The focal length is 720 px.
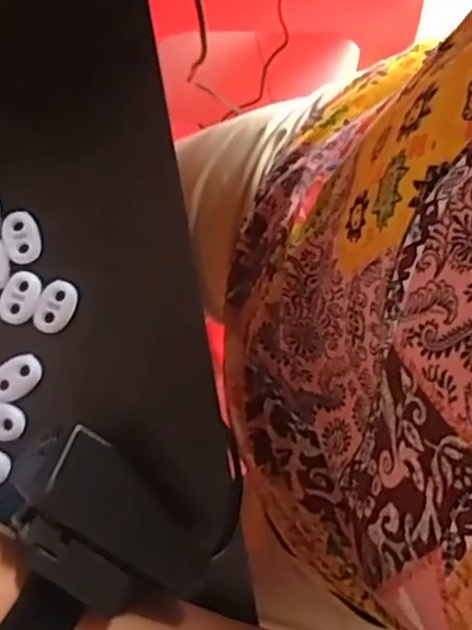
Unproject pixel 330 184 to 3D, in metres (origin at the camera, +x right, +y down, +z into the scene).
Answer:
(0.048, -0.066, 0.366)

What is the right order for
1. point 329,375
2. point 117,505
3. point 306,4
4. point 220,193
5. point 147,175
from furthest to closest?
point 306,4, point 220,193, point 147,175, point 329,375, point 117,505

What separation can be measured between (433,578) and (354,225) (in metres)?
0.139

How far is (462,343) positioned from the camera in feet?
0.768

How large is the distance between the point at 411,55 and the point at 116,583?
324 mm

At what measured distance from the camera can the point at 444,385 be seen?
24.0cm

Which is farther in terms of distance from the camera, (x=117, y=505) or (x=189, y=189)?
(x=189, y=189)

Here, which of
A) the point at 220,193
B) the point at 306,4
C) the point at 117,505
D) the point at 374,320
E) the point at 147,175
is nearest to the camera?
the point at 117,505

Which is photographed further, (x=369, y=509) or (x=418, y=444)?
(x=369, y=509)

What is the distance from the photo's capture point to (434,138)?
24.3 cm

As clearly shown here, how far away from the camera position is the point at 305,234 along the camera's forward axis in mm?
372

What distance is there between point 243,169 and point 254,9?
20.9 cm

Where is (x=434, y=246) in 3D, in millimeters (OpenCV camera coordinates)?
(65, -23, 239)

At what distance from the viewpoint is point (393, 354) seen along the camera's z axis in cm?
26.8

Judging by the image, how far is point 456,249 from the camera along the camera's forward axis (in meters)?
0.233

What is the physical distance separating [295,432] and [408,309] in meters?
0.141

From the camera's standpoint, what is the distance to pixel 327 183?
370 mm

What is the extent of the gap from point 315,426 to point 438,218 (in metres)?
0.152

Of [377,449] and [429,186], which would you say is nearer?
[429,186]

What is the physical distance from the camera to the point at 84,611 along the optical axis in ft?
0.756

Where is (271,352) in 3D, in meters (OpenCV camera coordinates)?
(0.019, 0.020, 0.387)

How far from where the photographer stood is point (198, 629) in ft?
0.842

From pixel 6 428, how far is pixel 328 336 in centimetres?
15.1
